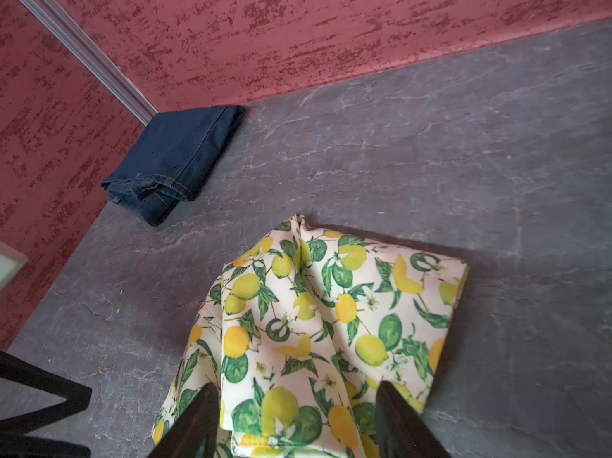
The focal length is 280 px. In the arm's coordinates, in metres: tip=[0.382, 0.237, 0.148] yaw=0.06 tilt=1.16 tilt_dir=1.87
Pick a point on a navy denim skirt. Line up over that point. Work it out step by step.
Navy denim skirt: pixel (175, 158)
Spot straight below the gripper: (381, 428)
Offset right in the picture ≈ -0.239 m
Offset up in the picture ≈ 0.342 m
Picture right, in the arm's axes = (cos(yaw), sin(yaw)) = (cos(0.06), sin(0.06)) = (0.998, 0.060)
Picture up, in the arm's axes = (-sin(yaw), cos(yaw)) = (-0.060, 0.998)
Move = offset right × picture right + offset up × picture up = -0.239 × (0.998, 0.060) + 0.342 × (-0.060, 0.998) = (-0.259, 0.327) m
Goal = tip + move = (0.382, 0.237) + (-0.259, 0.327) = (0.123, 0.564) m
Length of the move = √((-0.259)² + 0.327²) = 0.417 m
Already lined up (within 0.02 m)? 0.417 ≥ 0.02, so no
